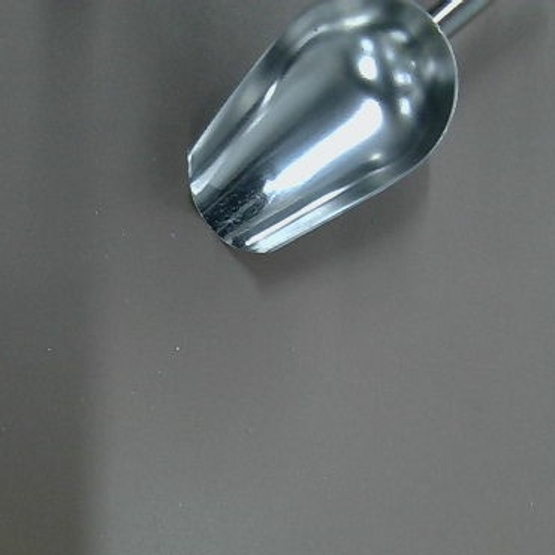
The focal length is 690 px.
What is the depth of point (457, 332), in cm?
38.8
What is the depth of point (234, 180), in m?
0.367
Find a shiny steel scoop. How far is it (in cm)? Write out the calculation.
Pixel: (344, 103)
Edge pixels: (273, 46), (411, 170)
Apparent span = √((411 - 273)² + (170 - 46)²) = 186 px
True span ≈ 9.4 cm
Depth = focal length · true span / apparent span = 690 · 9.4 / 186 = 34.9 cm
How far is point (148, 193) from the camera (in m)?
0.382
